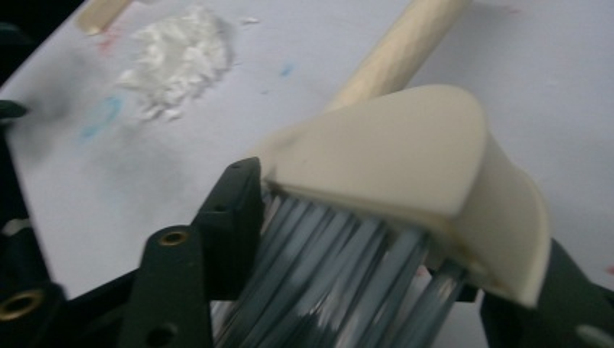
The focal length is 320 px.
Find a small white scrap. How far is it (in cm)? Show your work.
Position in the image: (181, 61)
Opposite edges: (136, 91), (219, 27)
Apparent span = √((219 - 136)² + (91 - 27)²) = 105 px
Actual span ≈ 10.1 cm
Depth = focal length · actual span / apparent span = 320 · 10.1 / 105 = 30.8 cm
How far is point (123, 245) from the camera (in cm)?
21.7
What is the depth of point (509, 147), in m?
0.144
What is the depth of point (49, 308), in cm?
5.6
